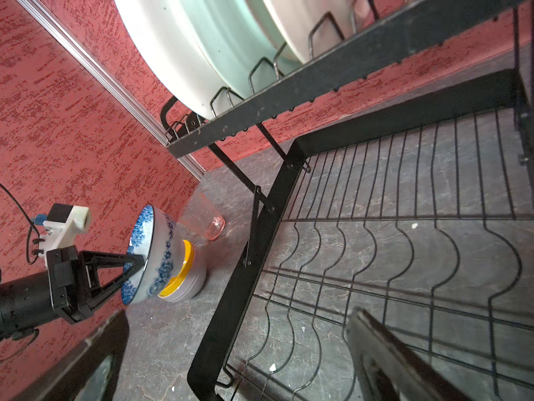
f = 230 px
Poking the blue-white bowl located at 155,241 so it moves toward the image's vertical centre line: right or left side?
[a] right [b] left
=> [b]
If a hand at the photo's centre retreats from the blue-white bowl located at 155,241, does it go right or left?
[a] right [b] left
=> [a]
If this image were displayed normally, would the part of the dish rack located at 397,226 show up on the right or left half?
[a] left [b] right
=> [b]
